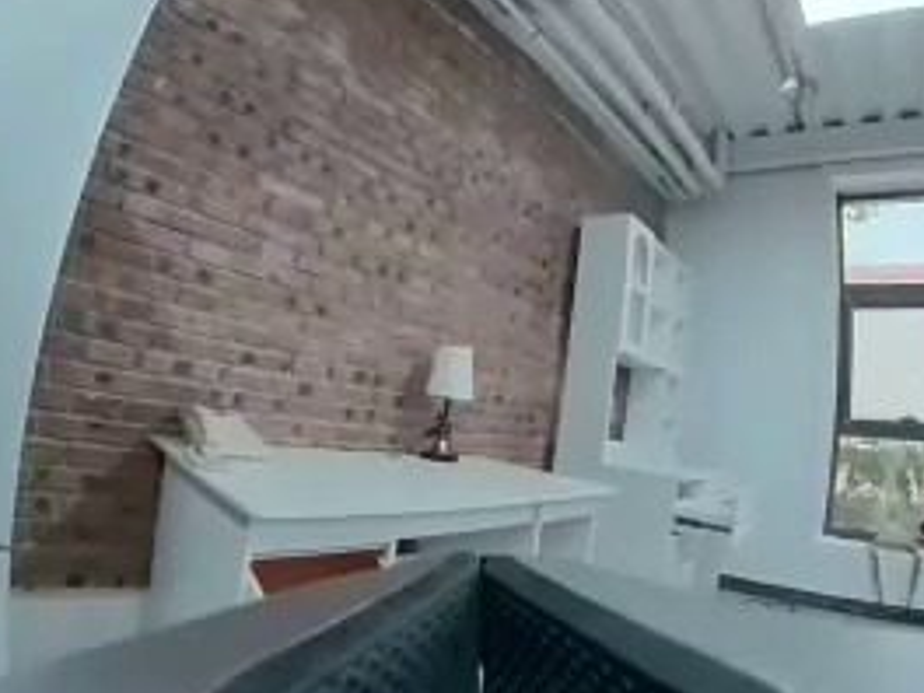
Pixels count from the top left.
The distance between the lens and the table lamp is 169.0 cm.
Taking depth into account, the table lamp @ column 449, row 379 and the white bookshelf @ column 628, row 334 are 100.9 cm apart.
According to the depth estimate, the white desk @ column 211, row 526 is 85.0 cm from the camera.
